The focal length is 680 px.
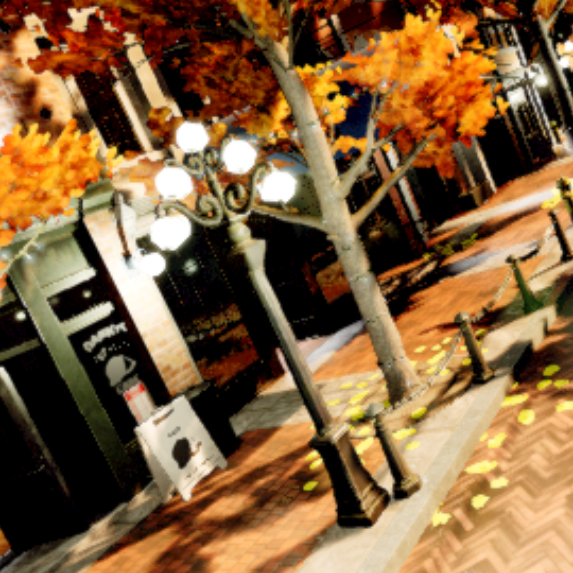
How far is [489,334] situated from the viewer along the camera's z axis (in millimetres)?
8970

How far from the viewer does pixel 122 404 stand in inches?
635

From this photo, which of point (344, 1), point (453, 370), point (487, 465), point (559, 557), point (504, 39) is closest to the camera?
point (559, 557)

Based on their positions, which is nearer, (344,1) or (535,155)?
(344,1)

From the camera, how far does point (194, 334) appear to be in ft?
35.0

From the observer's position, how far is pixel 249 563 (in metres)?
6.45

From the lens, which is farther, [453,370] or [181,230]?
[453,370]

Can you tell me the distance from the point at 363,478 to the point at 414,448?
3.38ft

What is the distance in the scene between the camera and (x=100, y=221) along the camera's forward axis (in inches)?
375

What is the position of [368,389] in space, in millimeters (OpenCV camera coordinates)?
(1152, 1347, 9079)

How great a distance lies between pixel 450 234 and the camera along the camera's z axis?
17.2m

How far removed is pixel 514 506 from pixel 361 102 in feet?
17.5

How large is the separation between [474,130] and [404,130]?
3.54ft

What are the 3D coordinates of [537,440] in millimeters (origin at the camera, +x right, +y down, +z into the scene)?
(2391, 1447, 6155)

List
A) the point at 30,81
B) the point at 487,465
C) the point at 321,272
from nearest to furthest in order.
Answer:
the point at 487,465, the point at 30,81, the point at 321,272

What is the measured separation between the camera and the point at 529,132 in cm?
2466

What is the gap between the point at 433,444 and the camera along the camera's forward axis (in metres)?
6.78

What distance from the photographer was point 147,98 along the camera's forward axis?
10.9m

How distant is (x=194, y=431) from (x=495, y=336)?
13.1 feet

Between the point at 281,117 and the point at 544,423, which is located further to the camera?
the point at 281,117

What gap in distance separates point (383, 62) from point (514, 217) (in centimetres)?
1022

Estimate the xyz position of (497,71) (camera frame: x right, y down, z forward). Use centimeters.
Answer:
(753, -768, 2270)

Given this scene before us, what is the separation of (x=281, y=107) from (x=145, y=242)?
3.10 meters
